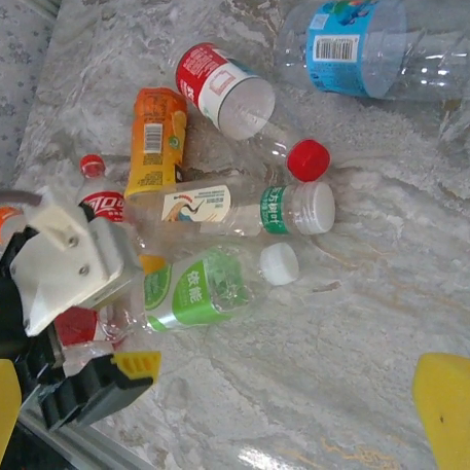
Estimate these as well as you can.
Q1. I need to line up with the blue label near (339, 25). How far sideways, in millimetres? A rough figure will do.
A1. Right 94 mm.

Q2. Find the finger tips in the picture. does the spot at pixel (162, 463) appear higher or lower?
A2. Lower.

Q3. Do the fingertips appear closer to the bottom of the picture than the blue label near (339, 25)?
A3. Yes.

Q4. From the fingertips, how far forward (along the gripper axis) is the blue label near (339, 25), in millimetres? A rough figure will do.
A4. 257 mm.

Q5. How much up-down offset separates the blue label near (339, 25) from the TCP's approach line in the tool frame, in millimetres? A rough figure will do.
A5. Up 79 mm.

